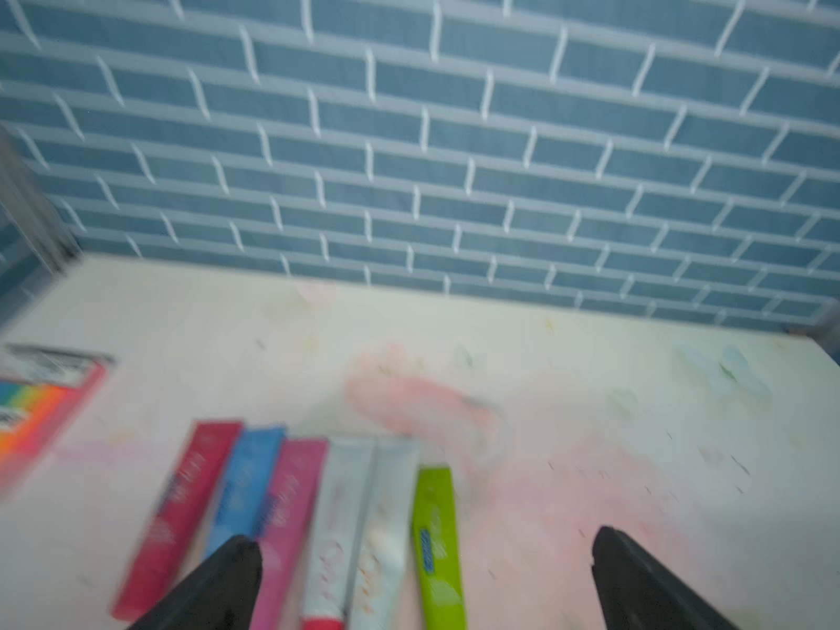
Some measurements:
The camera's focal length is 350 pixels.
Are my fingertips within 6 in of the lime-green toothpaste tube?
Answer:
No
